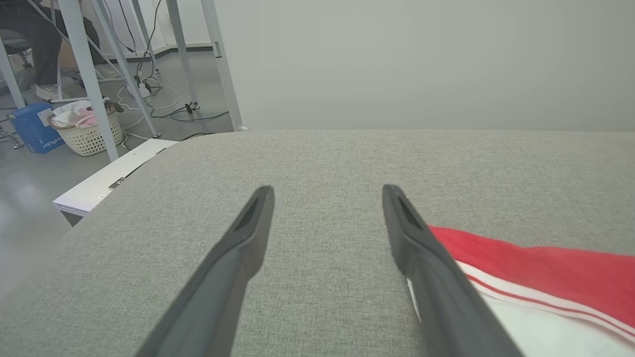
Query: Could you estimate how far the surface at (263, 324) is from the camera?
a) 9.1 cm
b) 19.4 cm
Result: b) 19.4 cm
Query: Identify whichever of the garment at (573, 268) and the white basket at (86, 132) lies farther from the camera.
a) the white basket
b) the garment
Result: a) the white basket
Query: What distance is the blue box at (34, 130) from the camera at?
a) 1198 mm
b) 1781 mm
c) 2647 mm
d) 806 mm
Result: a) 1198 mm
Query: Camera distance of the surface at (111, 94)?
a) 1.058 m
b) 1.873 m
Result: b) 1.873 m
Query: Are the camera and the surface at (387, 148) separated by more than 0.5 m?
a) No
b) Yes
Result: a) No
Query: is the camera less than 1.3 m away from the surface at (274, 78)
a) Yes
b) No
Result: a) Yes
